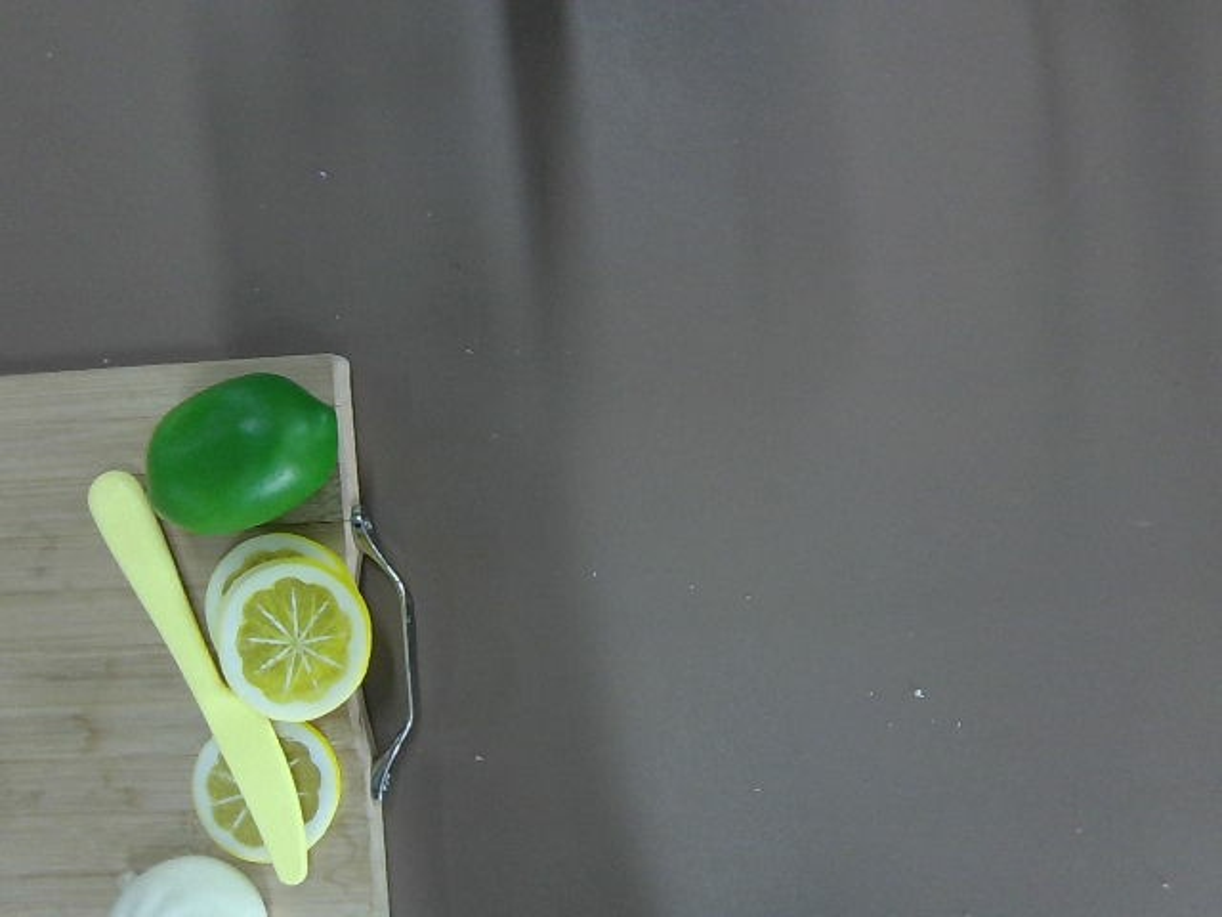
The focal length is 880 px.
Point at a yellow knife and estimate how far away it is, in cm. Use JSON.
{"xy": [128, 526], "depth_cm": 33.6}
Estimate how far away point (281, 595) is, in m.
0.33
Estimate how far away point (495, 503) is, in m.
0.35
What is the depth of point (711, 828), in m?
0.35
